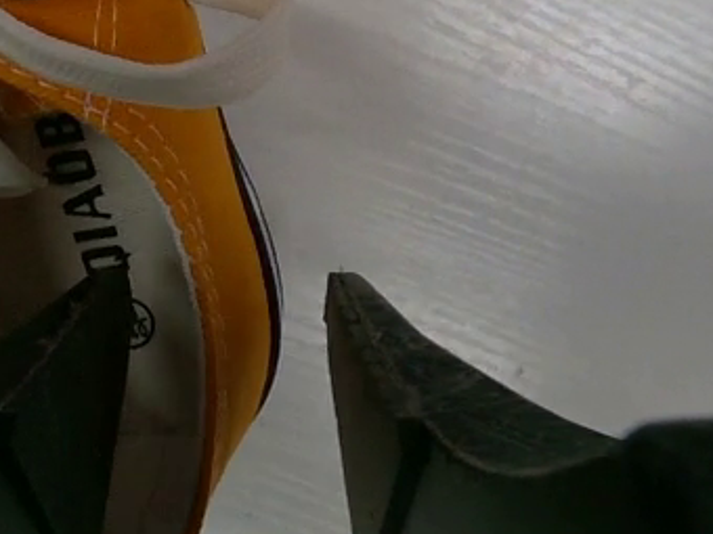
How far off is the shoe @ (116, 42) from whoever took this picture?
about 116 mm
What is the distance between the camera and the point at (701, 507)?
about 38 mm
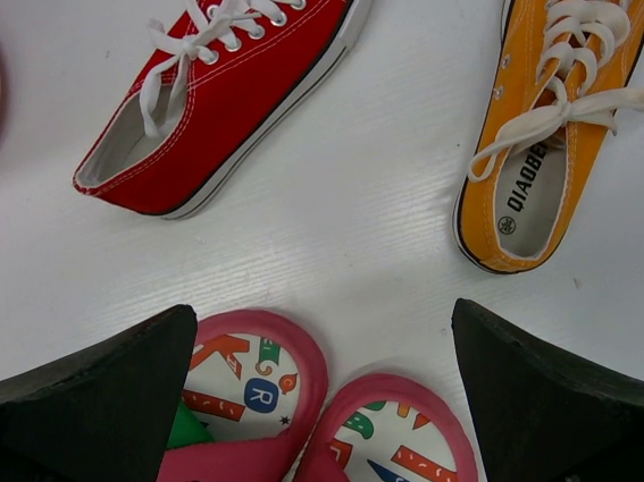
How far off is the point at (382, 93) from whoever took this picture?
about 306 mm
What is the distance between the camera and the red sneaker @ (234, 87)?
about 266 mm
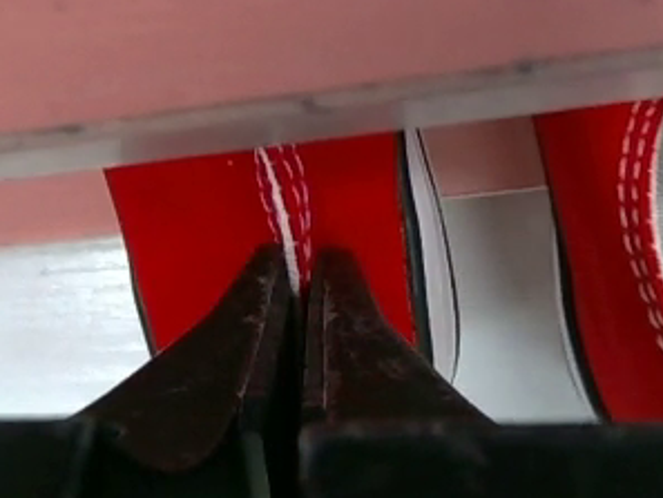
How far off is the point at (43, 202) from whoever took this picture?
about 231 mm
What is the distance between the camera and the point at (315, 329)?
about 107 mm
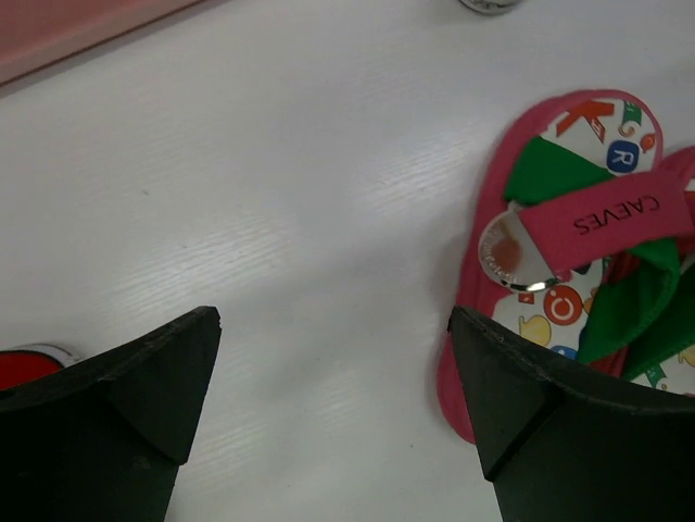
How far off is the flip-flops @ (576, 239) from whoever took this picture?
about 235 mm
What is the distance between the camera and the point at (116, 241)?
about 282 mm
